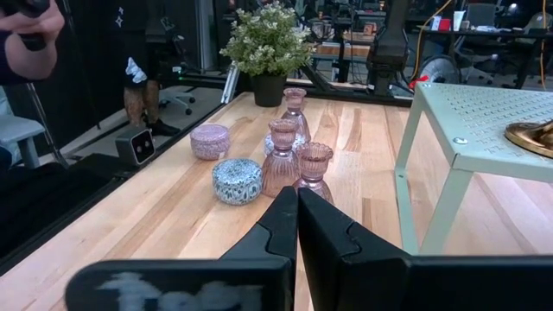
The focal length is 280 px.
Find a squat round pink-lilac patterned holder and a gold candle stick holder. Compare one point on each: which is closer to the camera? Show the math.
Squat round pink-lilac patterned holder: pixel (210, 136), depth ≈ 43.4 cm
Gold candle stick holder: pixel (530, 135), depth ≈ 20.5 cm
Depths: 20.5 < 43.4
Closer to the camera: gold candle stick holder
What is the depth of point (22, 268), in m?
0.265
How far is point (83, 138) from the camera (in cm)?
250.7
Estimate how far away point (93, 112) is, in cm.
268.3
